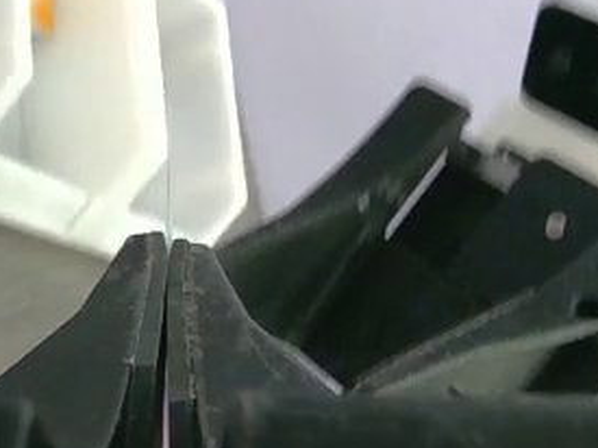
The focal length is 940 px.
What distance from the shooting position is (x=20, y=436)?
0.117 feet

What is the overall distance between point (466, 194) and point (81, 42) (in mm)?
258

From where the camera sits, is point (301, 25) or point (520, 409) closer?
point (520, 409)

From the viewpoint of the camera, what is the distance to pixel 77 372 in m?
0.091

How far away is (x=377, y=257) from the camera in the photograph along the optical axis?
1.038 ft

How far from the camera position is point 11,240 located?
47.4 centimetres

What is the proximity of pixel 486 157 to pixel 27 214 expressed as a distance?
217 mm

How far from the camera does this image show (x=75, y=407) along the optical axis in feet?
0.268

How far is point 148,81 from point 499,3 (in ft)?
1.410

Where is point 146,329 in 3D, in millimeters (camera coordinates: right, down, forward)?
(-17, 12, 105)

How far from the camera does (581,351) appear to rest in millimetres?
280

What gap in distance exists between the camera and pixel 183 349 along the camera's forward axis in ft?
0.325

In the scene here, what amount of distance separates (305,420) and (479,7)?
2.697ft

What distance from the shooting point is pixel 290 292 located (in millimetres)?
291

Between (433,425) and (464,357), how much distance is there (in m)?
0.215

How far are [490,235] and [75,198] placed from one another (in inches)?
8.83

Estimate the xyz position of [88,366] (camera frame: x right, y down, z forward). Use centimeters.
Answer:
(-2.1, 1.4, 9.3)

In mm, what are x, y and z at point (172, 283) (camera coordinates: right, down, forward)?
(-17, 8, 123)

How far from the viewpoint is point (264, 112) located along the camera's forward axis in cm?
87.6
